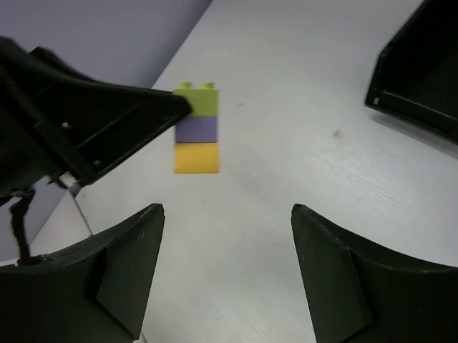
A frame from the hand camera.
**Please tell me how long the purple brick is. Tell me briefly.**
It's 2.9 cm long.

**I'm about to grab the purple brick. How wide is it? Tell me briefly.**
Roughly 1.9 cm.

